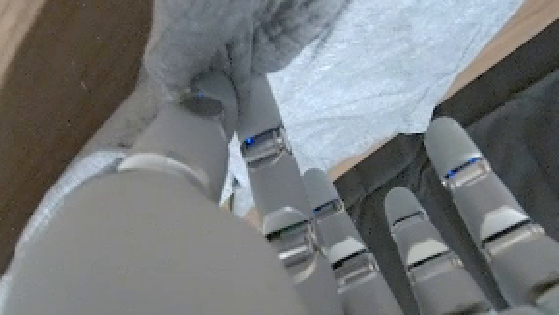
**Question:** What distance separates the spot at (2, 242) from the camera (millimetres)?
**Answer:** About 367 mm.

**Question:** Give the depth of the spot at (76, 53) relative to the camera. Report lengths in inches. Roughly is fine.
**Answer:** About 10 in.

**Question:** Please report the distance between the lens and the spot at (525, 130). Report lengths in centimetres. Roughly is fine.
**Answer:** About 60 cm.

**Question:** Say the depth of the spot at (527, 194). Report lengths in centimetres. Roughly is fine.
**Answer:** About 58 cm.

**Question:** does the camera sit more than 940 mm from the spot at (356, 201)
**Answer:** No.

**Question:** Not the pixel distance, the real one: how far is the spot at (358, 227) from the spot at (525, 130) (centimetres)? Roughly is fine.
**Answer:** About 26 cm.

